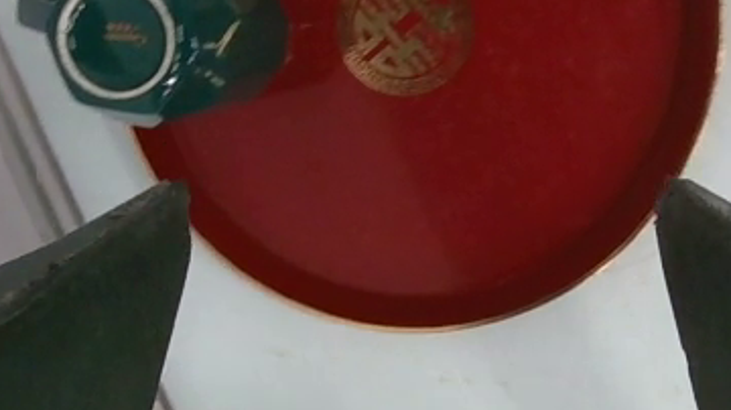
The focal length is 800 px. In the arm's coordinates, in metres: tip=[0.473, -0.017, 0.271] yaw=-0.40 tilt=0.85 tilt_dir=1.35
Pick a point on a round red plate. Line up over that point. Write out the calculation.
Round red plate: pixel (482, 112)
Where the gripper would land: (530, 115)
Error right in the image ≈ -0.025 m
Error up in the image ≈ 0.002 m
Image right, in the arm's axes = (cos(yaw), sin(yaw)) = (cos(-0.40), sin(-0.40)) = (0.921, -0.389)
Image up, in the arm's axes = (-sin(yaw), cos(yaw)) = (0.389, 0.921)
Move = error right × image right + error up × image up = -0.025 × (0.921, -0.389) + 0.002 × (0.389, 0.921) = (-0.022, 0.012) m
Target = tip + move = (0.473, -0.017) + (-0.022, 0.012) = (0.451, -0.005) m
Distance to move = √((-0.022)² + 0.012²) = 0.025 m
Lined up already (within 0.02 m)? 0.025 ≥ 0.02, so no
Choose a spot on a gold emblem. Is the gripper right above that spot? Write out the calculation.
Gold emblem: pixel (407, 11)
Where the gripper would land: (530, 115)
Error right in the image ≈ -0.063 m
Error up in the image ≈ 0.053 m
Image right, in the arm's axes = (cos(yaw), sin(yaw)) = (cos(-0.40), sin(-0.40)) = (0.921, -0.389)
Image up, in the arm's axes = (-sin(yaw), cos(yaw)) = (0.389, 0.921)
Move = error right × image right + error up × image up = -0.063 × (0.921, -0.389) + 0.053 × (0.389, 0.921) = (-0.037, 0.073) m
Target = tip + move = (0.473, -0.017) + (-0.037, 0.073) = (0.436, 0.056) m
Distance to move = √((-0.037)² + 0.073²) = 0.082 m
Lined up (within 0.02 m)? 0.082 ≥ 0.02, so no
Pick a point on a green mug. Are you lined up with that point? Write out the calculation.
Green mug: pixel (163, 35)
Where the gripper would land: (530, 115)
Error right in the image ≈ -0.131 m
Error up in the image ≈ 0.037 m
Image right, in the arm's axes = (cos(yaw), sin(yaw)) = (cos(-0.40), sin(-0.40)) = (0.921, -0.389)
Image up, in the arm's axes = (-sin(yaw), cos(yaw)) = (0.389, 0.921)
Move = error right × image right + error up × image up = -0.131 × (0.921, -0.389) + 0.037 × (0.389, 0.921) = (-0.106, 0.085) m
Target = tip + move = (0.473, -0.017) + (-0.106, 0.085) = (0.367, 0.068) m
Distance to move = √((-0.106)² + 0.085²) = 0.136 m
Lined up (within 0.02 m)? 0.136 ≥ 0.02, so no
